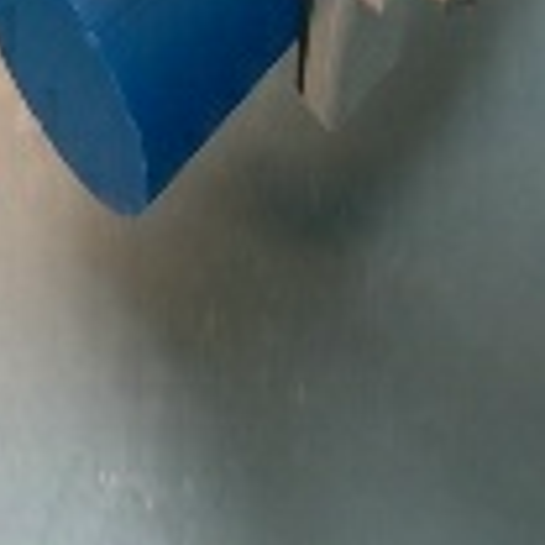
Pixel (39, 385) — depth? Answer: Around 15.7 cm.
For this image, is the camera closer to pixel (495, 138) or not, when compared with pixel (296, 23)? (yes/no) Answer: no
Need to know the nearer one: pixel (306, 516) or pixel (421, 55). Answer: Pixel (306, 516), by the look of it.
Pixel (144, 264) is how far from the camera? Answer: Looks like 16.6 cm.
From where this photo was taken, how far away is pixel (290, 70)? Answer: Estimated at 18.4 cm.
